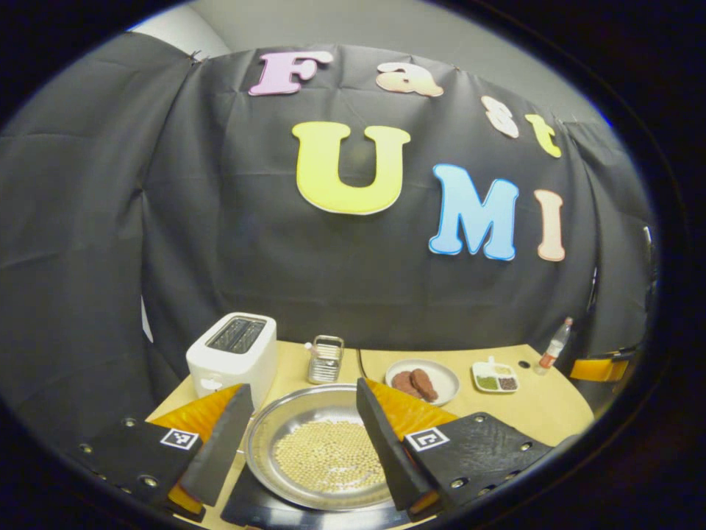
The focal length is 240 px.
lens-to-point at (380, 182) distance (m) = 0.665
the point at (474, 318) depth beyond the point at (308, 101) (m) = 0.199
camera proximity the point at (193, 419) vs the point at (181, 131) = point at (193, 419)
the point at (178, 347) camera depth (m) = 0.688
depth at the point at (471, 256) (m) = 0.747
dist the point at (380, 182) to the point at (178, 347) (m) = 1.010
